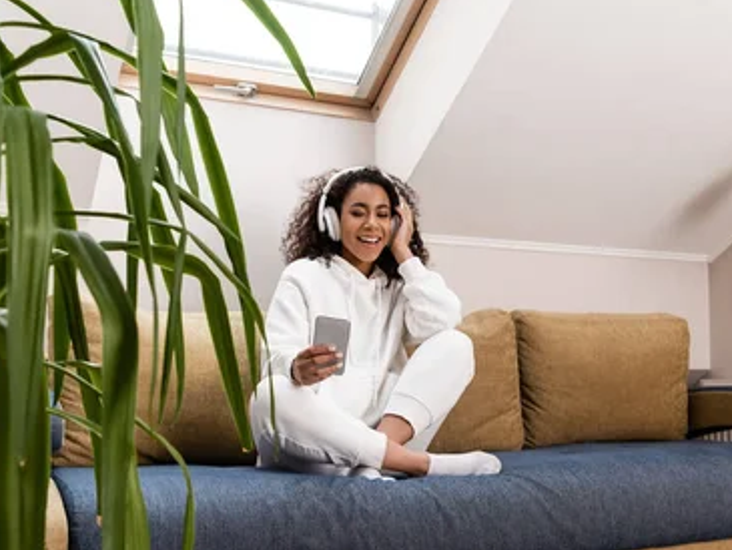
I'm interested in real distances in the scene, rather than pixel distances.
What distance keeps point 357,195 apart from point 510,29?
2.02 ft

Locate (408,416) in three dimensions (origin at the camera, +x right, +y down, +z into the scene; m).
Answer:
(0.09, 0.29, 2.04)

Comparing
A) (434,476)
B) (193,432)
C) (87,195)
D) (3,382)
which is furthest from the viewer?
(87,195)

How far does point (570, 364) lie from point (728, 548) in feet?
2.52

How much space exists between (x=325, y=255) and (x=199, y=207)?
1508 millimetres

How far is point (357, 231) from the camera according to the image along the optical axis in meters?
2.36

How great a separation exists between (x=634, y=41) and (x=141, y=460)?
5.41 feet

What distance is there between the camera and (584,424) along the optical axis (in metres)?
2.71

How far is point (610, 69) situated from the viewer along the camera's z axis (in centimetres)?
268

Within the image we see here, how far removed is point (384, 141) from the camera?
306cm

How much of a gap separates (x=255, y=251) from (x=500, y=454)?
937 mm

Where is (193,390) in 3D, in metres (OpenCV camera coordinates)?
(-0.39, 0.26, 2.24)

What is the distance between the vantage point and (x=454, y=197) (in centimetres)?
296

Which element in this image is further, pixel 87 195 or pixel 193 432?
pixel 87 195

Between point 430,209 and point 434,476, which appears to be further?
point 430,209

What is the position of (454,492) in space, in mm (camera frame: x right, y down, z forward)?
(162, 399, 1793)

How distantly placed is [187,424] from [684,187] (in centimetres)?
178

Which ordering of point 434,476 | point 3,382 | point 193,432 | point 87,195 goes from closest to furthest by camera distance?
point 3,382, point 434,476, point 193,432, point 87,195

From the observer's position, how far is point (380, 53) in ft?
9.86

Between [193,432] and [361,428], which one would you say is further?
[193,432]

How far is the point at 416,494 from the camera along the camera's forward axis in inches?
69.1

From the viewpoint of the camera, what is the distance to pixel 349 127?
3059 millimetres

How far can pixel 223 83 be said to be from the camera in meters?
2.89
